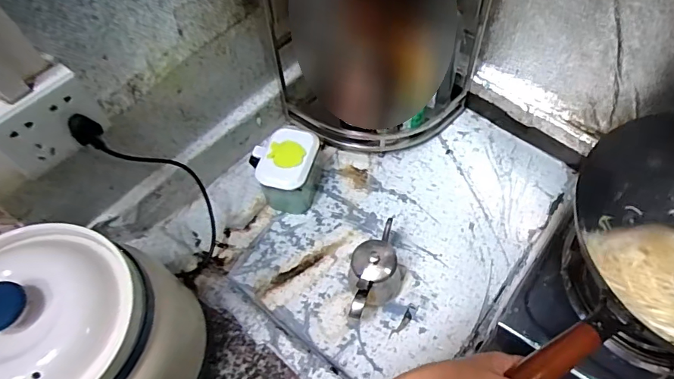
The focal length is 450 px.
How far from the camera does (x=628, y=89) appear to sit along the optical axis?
643mm

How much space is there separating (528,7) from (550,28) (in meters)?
0.045

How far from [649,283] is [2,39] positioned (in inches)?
28.07

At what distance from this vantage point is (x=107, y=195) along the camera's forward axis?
2.296ft

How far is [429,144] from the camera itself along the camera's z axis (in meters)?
0.836

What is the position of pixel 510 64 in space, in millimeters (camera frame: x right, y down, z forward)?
(301, -215, 767)

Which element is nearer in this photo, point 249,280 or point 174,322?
point 174,322

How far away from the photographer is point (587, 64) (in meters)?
0.663

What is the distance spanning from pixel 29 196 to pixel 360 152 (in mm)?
478

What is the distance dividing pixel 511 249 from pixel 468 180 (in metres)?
0.148

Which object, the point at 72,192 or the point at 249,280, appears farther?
the point at 249,280

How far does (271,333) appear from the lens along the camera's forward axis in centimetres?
65.1

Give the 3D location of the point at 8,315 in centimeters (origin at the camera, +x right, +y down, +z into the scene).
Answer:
(-29.6, 11.8, 45.5)

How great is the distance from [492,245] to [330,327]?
0.293m

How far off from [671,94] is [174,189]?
75.3 centimetres

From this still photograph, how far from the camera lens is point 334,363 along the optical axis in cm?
63.1

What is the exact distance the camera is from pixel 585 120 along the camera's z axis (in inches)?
28.76

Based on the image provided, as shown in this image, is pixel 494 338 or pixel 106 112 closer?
pixel 494 338

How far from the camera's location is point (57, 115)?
0.551 m

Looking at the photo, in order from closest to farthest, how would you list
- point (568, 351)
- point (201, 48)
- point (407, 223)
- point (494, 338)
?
point (568, 351) < point (494, 338) < point (201, 48) < point (407, 223)

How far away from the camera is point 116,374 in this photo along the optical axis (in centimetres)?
46.5

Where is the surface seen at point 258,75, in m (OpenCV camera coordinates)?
(-0.122, -0.184, 0.791)

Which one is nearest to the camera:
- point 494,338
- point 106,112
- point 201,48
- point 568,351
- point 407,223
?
point 568,351
